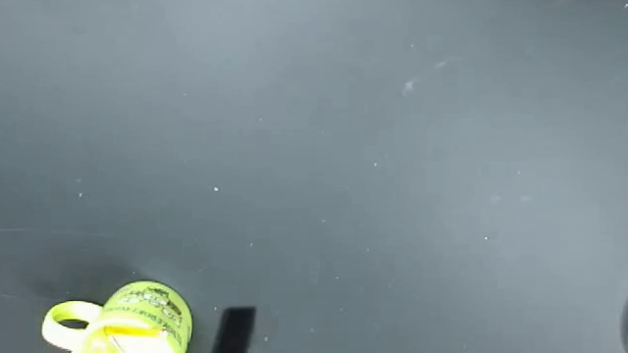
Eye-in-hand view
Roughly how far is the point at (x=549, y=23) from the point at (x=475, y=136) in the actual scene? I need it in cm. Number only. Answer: 11.2
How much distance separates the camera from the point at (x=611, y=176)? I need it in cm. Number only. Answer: 65.2
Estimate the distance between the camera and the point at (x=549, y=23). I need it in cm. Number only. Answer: 62.6
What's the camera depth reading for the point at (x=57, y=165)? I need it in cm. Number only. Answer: 64.0
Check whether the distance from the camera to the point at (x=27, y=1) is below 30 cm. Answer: nope
